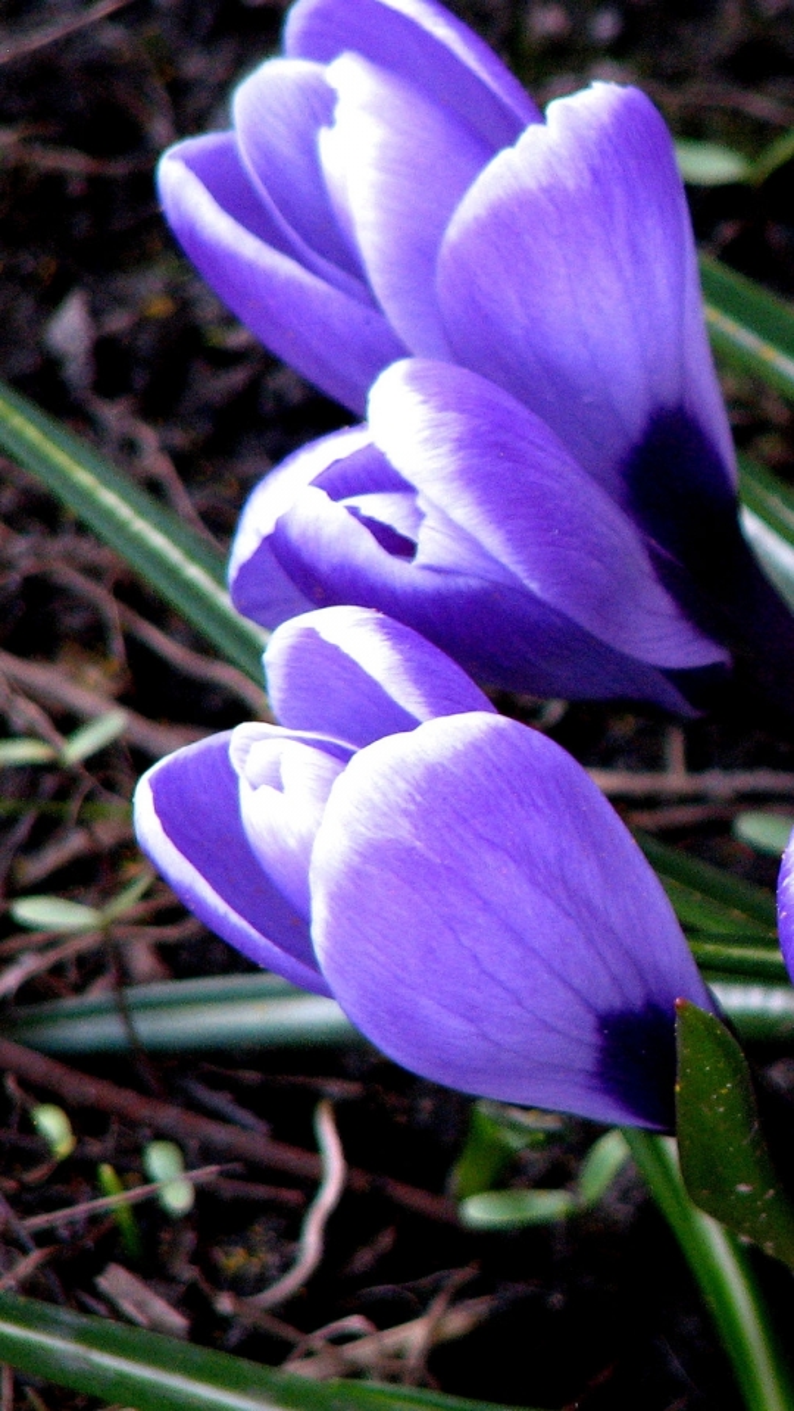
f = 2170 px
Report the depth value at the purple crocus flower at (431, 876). 13.8 cm
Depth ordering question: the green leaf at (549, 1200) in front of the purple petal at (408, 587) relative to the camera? No
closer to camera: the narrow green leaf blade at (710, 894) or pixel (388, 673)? Pixel (388, 673)
